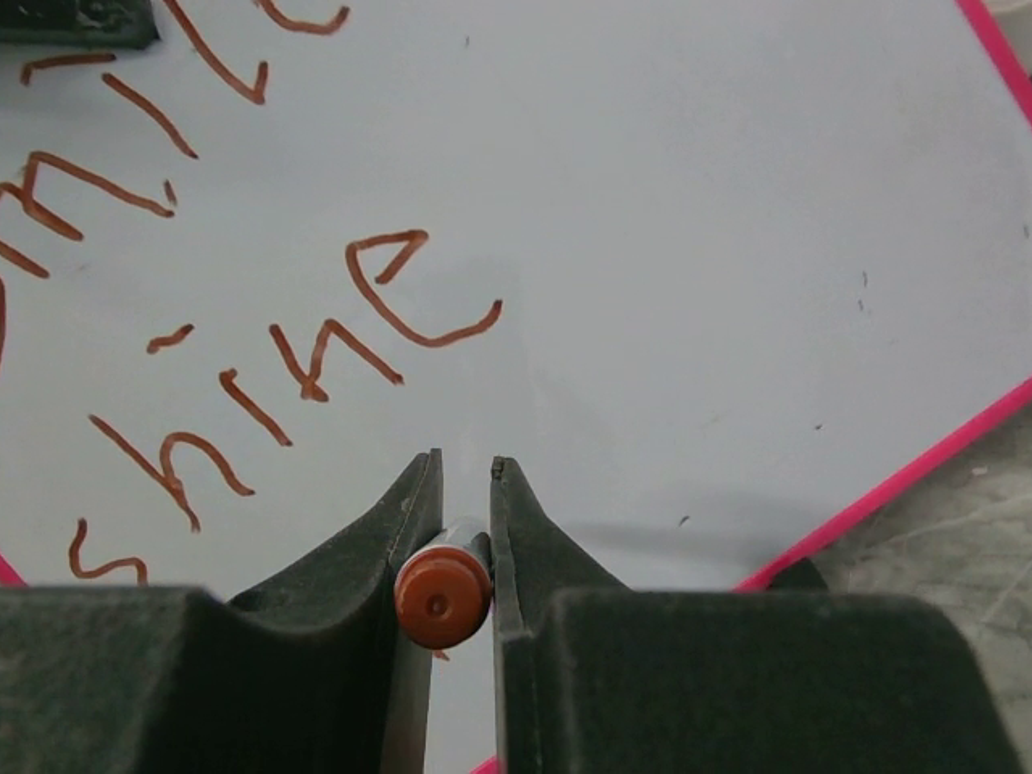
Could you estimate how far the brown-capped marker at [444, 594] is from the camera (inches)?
About 3.2in from the camera.
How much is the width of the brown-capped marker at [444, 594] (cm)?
Close to 1.1cm.
